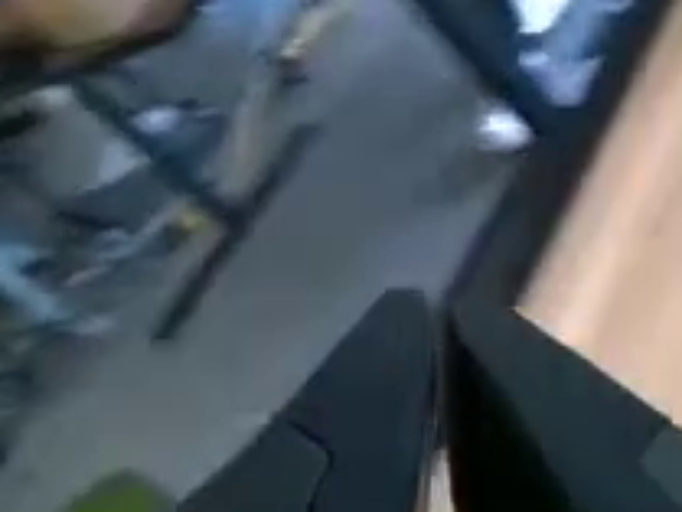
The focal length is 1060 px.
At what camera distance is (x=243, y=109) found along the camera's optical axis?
3.56 metres

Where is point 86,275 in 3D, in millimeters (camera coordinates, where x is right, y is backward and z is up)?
(-894, -3735, -63)

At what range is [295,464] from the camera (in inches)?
2.71

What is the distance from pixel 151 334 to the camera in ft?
10.47

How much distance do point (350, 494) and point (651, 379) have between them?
0.46m

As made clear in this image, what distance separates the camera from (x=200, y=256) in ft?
10.76

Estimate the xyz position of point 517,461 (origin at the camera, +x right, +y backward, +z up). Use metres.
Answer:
(0.013, -0.079, -0.015)

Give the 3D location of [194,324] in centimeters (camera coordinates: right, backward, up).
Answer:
(-41.5, -301.7, -18.8)

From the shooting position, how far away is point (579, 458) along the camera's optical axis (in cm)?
7.1

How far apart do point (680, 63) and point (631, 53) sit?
5.4 centimetres

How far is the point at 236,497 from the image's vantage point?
0.213ft

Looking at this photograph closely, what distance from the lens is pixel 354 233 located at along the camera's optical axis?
2.70 meters

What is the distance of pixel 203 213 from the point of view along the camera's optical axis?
3.45 metres

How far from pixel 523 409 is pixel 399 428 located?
1.0 cm

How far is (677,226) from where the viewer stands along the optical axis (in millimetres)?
555
